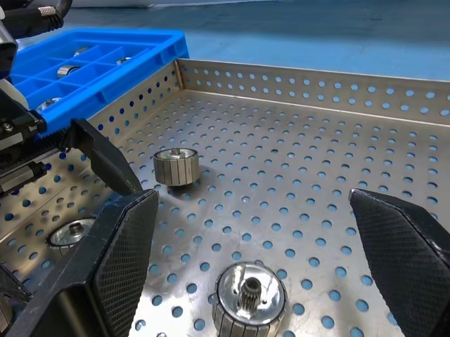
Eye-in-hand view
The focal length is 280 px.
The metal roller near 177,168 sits 21 cm from the camera.
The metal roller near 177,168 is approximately 3 cm in width.
